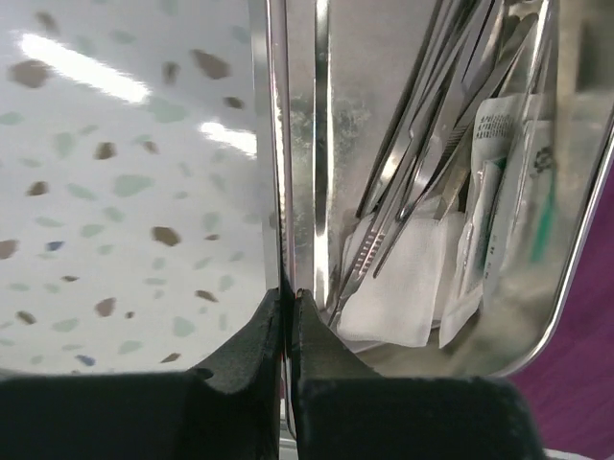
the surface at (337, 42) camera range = 16.5 cm
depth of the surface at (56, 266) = 25.0 cm
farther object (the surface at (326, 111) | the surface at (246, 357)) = The surface at (326, 111)
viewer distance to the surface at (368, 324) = 19.2 cm
